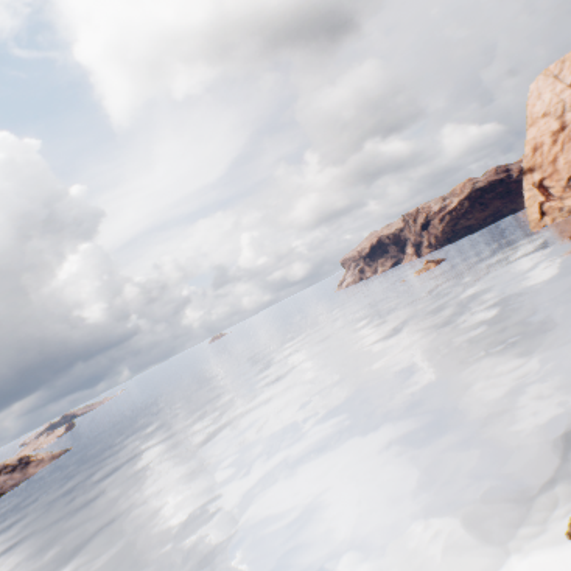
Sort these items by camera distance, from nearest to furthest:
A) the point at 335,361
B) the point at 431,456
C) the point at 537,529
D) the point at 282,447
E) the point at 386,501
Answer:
the point at 537,529, the point at 386,501, the point at 431,456, the point at 282,447, the point at 335,361

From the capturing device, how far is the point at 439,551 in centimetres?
2251

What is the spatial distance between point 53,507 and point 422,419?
57223mm

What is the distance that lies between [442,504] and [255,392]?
5450cm

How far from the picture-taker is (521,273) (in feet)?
219

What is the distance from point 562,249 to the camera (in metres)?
68.3

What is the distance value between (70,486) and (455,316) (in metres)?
63.2

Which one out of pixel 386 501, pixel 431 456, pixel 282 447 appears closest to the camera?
pixel 386 501

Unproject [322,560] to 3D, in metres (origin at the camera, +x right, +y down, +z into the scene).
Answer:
(1.61, 12.90, 26.03)

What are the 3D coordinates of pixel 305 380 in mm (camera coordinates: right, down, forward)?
(2327, 12089, 68858)

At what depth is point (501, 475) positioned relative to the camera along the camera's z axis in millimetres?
25540

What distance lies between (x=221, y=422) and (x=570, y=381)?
47987 millimetres

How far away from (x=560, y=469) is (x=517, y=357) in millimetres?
16351

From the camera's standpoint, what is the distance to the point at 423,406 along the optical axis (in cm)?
3875

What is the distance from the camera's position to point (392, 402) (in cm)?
4310

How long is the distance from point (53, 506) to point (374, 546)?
6174 cm

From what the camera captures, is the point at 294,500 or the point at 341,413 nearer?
the point at 294,500

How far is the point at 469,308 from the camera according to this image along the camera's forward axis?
62.0 metres

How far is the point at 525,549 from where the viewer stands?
20.2 meters

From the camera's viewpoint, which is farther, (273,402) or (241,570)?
(273,402)

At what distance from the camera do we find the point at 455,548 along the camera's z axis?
2221 centimetres

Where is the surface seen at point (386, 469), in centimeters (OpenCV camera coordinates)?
(585, 1067, 3208)

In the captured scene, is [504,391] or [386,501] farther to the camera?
[504,391]
